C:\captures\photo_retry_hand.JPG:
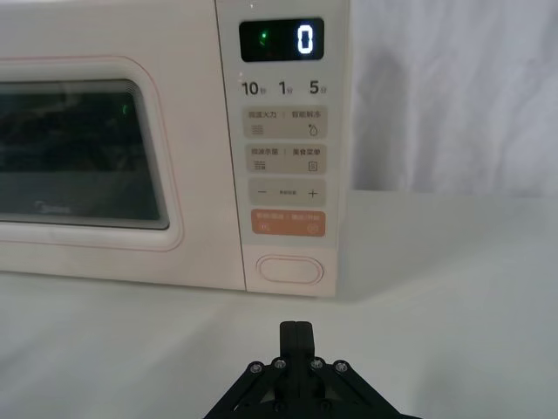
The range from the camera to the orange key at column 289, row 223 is 27.2 cm.
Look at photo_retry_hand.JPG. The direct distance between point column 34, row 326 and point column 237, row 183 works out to 22.7 cm.
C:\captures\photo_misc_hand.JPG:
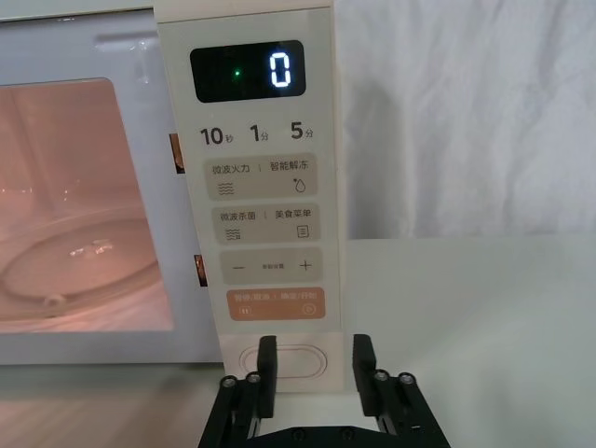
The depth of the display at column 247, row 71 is 16.9 cm.
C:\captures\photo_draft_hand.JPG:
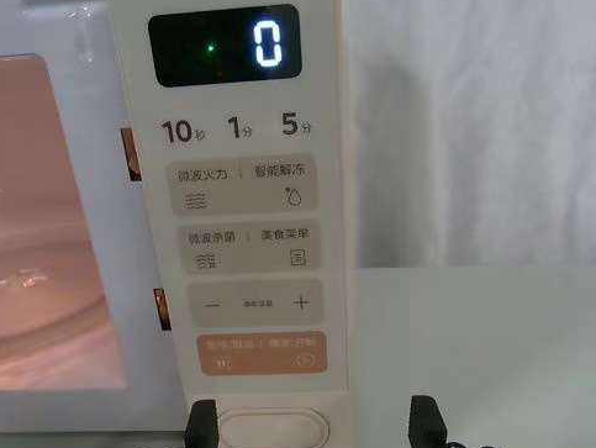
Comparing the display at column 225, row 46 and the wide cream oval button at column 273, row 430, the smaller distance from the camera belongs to the display.
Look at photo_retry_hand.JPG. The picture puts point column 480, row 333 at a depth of 28.2 cm.
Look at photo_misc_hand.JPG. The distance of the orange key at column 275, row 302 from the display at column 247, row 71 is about 12.9 cm.
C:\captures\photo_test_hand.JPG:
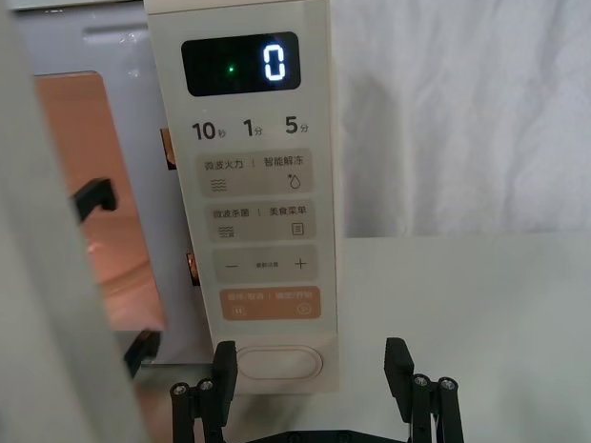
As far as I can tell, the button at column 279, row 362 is 23.9 cm from the camera.
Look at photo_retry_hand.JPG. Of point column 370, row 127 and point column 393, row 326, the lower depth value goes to point column 393, row 326.
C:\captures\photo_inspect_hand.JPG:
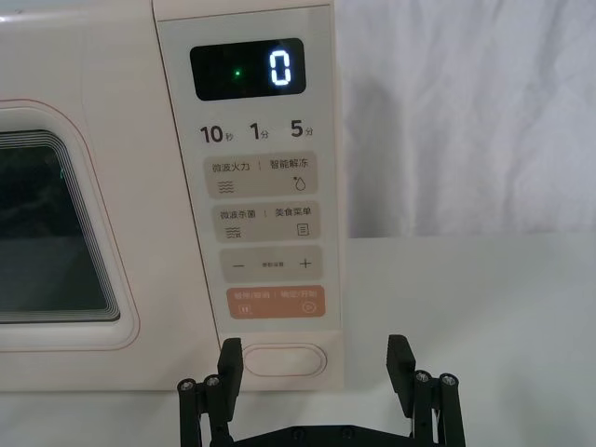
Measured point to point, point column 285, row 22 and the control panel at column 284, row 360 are 19.5 cm apart.
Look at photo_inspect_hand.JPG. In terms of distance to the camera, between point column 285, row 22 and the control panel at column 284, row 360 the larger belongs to the control panel at column 284, row 360.
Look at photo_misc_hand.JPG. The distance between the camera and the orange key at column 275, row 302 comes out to 22.1 cm.
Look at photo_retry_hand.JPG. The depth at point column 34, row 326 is 30.3 cm.
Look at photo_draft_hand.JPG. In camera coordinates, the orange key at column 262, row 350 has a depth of 21.8 cm.
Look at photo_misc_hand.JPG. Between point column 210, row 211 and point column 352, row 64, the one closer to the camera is point column 210, row 211.
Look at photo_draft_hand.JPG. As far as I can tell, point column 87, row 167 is 19.1 cm from the camera.
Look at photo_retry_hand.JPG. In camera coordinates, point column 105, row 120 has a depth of 26.1 cm.
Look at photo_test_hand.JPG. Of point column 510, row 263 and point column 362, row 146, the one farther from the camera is point column 362, row 146.
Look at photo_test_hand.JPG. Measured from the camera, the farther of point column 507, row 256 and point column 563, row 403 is point column 507, row 256.
